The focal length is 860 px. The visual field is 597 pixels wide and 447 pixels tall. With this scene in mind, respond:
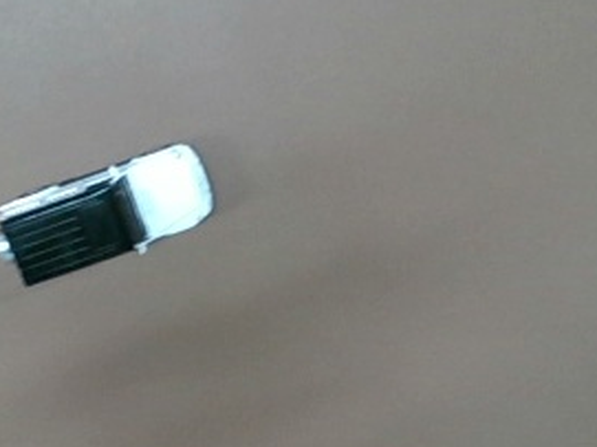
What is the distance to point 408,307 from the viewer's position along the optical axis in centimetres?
57.4

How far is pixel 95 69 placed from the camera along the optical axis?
514mm

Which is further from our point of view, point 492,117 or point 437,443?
point 437,443

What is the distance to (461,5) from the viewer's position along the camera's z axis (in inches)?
21.15

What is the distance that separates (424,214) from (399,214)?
1.6 cm

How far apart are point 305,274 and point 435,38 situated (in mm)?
167

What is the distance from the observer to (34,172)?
52.2 centimetres

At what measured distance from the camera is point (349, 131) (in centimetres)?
54.4

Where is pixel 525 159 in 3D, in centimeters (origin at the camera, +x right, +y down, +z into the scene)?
(14.3, -4.0, 56.3)

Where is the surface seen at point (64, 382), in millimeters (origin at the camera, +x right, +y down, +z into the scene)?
(-156, 106, 552)

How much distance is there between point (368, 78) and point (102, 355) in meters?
0.25

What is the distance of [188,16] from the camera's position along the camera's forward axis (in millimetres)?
516

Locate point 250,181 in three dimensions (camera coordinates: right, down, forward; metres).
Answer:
(-0.032, -0.026, 0.542)

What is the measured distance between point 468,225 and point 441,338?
0.08 meters

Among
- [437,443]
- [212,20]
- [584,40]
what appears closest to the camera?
[212,20]

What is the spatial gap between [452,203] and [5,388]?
317mm

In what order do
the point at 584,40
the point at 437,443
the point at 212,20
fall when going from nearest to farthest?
the point at 212,20 < the point at 584,40 < the point at 437,443

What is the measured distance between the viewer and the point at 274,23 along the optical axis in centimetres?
52.4

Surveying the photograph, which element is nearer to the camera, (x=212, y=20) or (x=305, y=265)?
(x=212, y=20)

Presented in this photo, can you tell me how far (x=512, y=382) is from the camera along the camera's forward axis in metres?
0.59

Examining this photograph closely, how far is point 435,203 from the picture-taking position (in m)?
0.56

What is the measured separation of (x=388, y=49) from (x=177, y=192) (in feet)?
0.51
